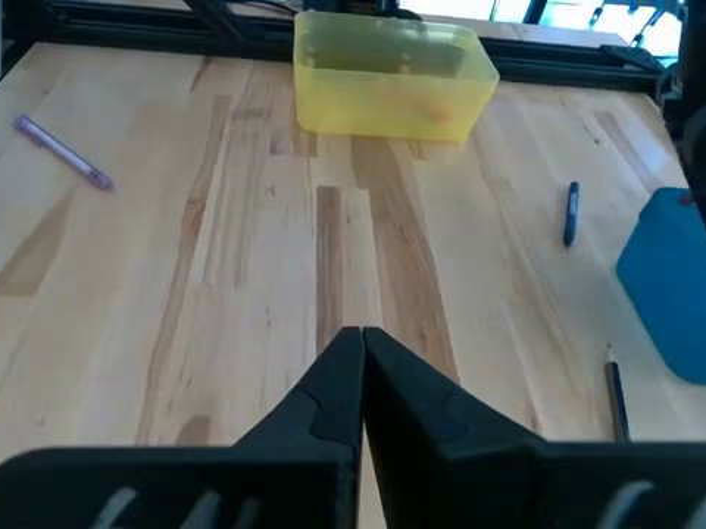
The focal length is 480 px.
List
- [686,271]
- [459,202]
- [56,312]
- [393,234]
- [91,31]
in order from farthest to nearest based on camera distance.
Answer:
[91,31], [459,202], [393,234], [686,271], [56,312]

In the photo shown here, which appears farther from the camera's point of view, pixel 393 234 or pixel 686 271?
pixel 393 234

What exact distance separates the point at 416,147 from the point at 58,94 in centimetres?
35.0

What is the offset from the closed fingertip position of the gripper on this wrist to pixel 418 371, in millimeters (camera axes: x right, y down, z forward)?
(8, -1, -28)

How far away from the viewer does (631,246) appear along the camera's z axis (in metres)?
0.362

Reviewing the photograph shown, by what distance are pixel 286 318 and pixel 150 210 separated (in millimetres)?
143

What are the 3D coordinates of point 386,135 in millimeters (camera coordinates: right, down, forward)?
(31, -124, 462)

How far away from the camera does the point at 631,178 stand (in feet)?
1.547

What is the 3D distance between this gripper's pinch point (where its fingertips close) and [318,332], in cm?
19.7

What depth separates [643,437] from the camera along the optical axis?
28.8 centimetres

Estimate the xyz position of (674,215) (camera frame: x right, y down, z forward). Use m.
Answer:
(0.216, -0.033, 0.334)

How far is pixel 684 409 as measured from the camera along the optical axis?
1.002ft

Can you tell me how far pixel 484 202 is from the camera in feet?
1.368

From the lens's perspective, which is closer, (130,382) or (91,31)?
(130,382)

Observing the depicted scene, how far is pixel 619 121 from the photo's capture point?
0.549 m

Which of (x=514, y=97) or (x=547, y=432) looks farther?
(x=514, y=97)

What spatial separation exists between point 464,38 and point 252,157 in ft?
0.847

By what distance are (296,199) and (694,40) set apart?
27.9 cm

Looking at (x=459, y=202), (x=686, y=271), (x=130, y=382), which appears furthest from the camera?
(x=459, y=202)

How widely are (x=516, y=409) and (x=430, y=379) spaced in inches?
9.27

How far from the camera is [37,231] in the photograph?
12.77 inches

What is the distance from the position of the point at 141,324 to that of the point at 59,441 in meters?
0.079

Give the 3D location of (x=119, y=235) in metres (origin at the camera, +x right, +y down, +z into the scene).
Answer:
(-0.169, -0.021, 0.333)

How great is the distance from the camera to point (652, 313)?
1.108 feet

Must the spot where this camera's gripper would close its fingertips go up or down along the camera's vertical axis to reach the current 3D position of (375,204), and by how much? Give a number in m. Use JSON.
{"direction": "up", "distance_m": 0.068}

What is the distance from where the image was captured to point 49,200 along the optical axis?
0.346m

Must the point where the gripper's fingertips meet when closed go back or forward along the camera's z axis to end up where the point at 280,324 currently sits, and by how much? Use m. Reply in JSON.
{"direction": "forward", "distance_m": 0.194}
